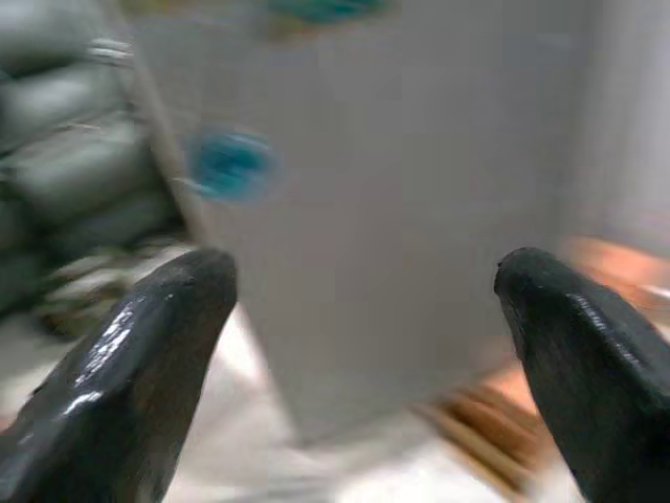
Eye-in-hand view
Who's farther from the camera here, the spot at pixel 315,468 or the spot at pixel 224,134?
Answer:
The spot at pixel 315,468.
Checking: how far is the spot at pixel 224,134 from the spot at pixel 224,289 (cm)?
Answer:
24.4 cm.
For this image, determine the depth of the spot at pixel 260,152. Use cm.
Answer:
32.8 cm.
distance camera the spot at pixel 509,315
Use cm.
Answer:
9.7 cm.
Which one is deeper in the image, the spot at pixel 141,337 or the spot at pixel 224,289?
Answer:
The spot at pixel 224,289.
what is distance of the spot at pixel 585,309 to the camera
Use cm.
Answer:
7.0 cm.
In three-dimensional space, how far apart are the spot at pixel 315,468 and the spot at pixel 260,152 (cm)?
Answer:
74.6 cm.
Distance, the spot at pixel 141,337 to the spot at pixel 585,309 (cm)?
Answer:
7.1 cm.
